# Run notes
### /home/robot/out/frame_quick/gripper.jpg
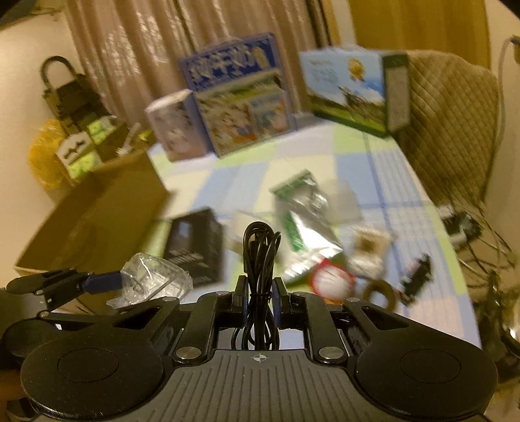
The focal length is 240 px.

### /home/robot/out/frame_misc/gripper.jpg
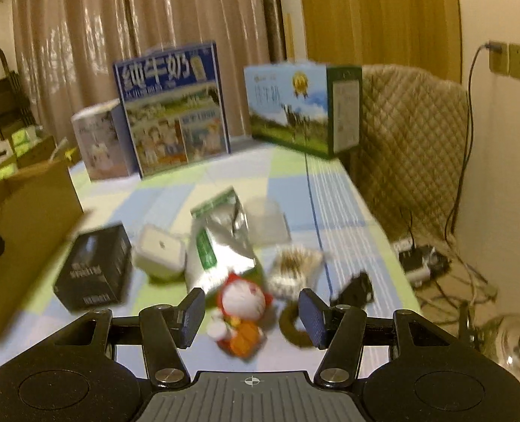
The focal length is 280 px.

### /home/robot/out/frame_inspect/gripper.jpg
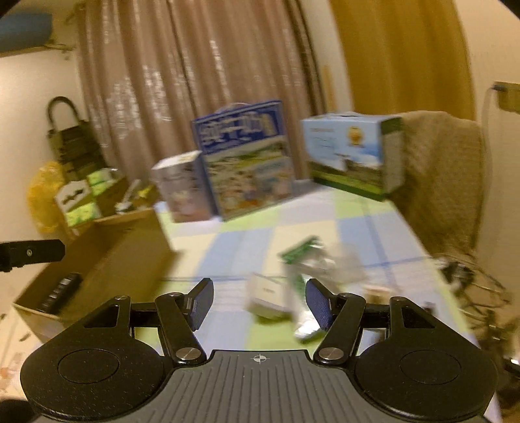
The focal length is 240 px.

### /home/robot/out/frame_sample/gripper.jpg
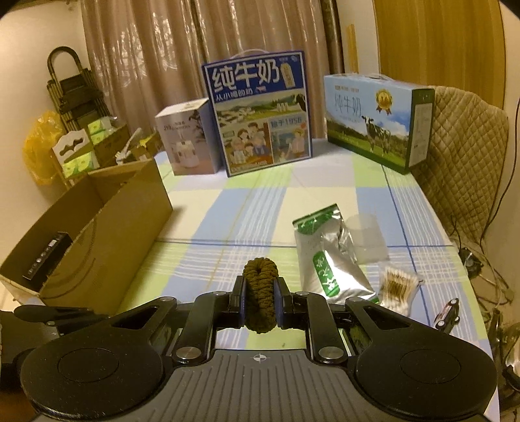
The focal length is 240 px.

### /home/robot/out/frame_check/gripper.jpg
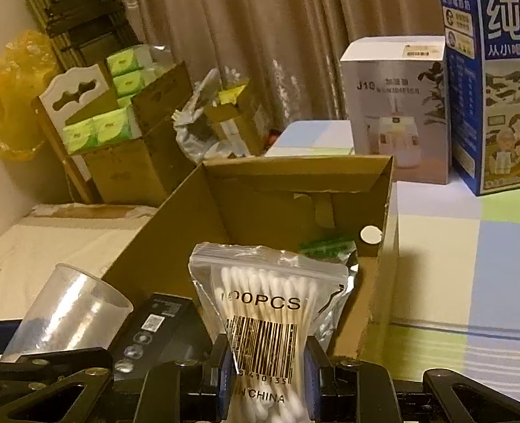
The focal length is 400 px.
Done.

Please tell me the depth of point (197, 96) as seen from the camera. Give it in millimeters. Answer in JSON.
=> {"estimate_mm": 1206}
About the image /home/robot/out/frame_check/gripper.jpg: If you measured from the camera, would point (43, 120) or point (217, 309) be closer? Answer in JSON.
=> {"estimate": "point (217, 309)"}
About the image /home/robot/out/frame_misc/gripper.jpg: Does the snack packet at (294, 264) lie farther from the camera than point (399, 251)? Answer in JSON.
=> {"estimate": false}
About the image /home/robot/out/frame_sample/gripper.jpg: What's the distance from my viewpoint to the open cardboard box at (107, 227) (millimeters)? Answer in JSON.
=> {"estimate_mm": 309}
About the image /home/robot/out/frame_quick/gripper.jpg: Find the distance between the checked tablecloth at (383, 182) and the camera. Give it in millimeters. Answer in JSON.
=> {"estimate_mm": 395}
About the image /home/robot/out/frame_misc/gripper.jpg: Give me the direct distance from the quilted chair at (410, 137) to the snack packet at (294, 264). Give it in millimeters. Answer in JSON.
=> {"estimate_mm": 625}
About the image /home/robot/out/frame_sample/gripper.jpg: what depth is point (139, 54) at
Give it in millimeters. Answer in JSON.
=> {"estimate_mm": 1268}
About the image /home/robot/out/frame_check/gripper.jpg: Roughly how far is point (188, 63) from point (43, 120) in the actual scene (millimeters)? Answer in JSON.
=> {"estimate_mm": 753}
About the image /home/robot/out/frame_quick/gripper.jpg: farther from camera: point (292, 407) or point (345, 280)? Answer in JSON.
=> {"estimate": "point (345, 280)"}
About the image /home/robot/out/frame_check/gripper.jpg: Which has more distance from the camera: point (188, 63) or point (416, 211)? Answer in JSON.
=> {"estimate": "point (188, 63)"}
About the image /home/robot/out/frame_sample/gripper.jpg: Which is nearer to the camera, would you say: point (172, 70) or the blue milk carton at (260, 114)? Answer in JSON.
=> {"estimate": "blue milk carton at (260, 114)"}
